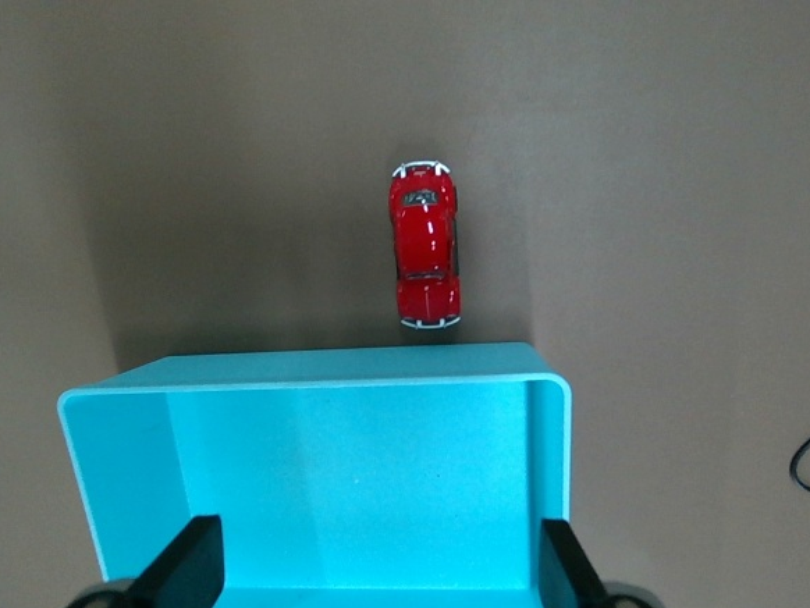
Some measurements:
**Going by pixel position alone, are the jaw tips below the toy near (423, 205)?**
Yes.

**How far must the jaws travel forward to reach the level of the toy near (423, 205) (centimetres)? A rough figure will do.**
21 centimetres along the approach axis.

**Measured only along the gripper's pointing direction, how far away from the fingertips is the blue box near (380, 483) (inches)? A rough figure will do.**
11 inches forward.

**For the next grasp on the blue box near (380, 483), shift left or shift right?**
Left for the blue box near (380, 483).

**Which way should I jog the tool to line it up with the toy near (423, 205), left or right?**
Right, that's it.

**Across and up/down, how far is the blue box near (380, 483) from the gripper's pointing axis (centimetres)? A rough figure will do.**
Move the gripper 2 centimetres left and 9 centimetres down.

